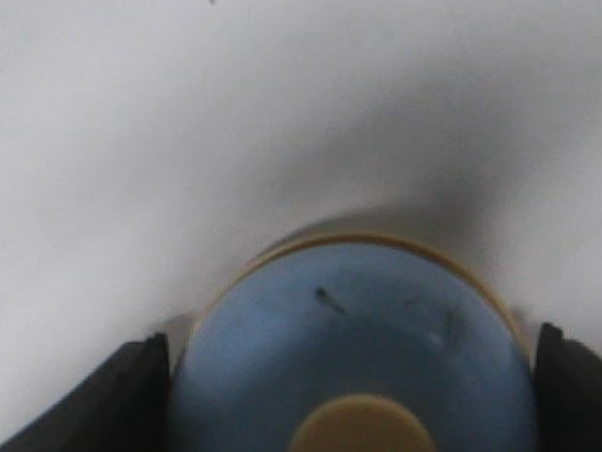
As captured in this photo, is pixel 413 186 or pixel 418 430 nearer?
pixel 418 430

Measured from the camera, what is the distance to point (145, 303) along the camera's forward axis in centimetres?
13.8

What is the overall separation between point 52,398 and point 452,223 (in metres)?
0.08

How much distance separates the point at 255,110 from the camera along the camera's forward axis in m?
0.14

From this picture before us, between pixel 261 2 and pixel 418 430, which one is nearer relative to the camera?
pixel 418 430

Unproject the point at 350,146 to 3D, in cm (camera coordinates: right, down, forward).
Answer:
(0.9, -1.5, 13.8)

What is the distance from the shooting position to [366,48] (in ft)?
0.46

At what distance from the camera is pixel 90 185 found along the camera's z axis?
0.14 m

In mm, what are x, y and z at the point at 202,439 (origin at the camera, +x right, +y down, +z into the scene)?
(-14, 30, 102)

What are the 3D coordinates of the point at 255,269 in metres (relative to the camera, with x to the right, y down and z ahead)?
(-0.007, 0.007, 0.111)

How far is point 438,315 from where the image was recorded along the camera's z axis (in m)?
0.10

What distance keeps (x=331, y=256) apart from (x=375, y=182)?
3.6cm

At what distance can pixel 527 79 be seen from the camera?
138mm

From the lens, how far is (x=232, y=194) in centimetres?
13.8

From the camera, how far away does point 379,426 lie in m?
0.10

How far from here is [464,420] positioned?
3.90 inches

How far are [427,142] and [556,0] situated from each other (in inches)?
1.48

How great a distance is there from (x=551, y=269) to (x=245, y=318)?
0.214 ft

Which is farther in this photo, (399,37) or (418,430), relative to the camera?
(399,37)

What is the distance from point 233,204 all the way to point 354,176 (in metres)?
0.02

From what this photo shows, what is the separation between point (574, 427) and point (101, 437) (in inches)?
2.46
